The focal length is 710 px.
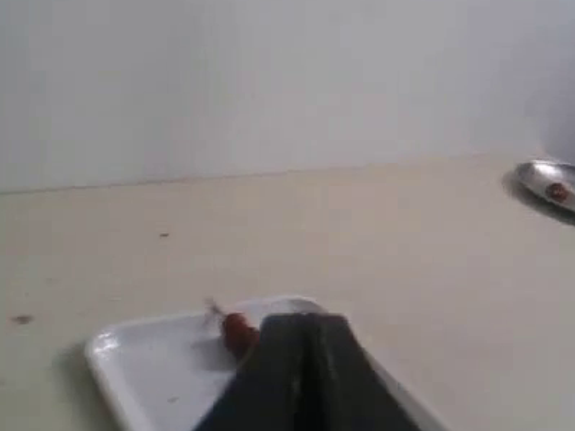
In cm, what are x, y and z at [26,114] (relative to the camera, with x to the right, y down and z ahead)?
(-23.7, -9.2, 64.9)

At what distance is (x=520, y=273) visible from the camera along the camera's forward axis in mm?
692

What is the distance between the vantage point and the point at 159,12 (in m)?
0.666

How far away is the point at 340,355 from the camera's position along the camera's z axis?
0.100 m

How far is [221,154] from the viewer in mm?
781

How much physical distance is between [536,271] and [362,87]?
29.4cm

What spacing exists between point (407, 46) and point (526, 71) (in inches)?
8.97

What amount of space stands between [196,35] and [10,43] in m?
0.173

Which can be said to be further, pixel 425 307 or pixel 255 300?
pixel 425 307

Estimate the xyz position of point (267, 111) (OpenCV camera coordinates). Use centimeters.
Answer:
(-2.3, -11.6, 78.4)

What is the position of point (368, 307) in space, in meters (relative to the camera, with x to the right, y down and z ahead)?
(0.067, 0.076, 0.588)

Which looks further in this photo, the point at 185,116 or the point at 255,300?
the point at 185,116

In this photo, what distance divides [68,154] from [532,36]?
0.628 m

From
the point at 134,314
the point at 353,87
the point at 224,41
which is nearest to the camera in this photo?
the point at 134,314

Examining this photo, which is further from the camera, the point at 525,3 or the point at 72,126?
the point at 525,3

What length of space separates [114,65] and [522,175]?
0.572 m

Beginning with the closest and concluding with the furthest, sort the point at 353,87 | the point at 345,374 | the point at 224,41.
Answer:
1. the point at 345,374
2. the point at 224,41
3. the point at 353,87

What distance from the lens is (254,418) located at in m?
0.084

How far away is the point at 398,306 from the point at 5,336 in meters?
0.302

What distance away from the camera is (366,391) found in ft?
0.298

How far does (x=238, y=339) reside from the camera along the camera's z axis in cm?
49.5

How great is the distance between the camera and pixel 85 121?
0.681m

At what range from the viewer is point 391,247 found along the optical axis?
0.698 m
